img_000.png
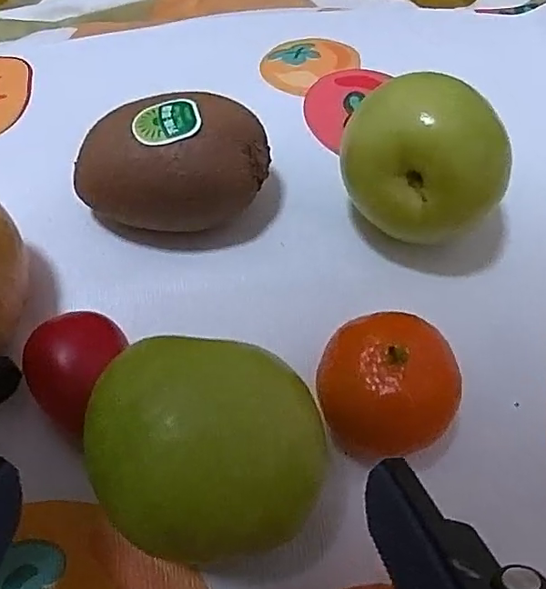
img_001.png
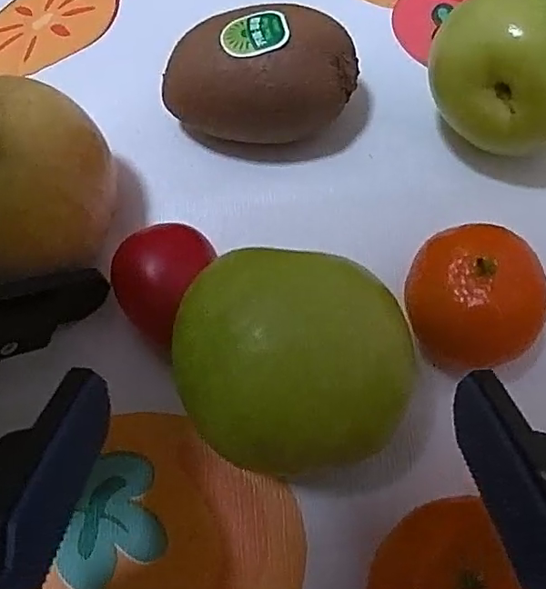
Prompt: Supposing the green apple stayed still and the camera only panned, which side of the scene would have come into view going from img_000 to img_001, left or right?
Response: left

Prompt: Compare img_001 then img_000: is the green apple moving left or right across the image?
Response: left

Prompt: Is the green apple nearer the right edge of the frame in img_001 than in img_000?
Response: yes

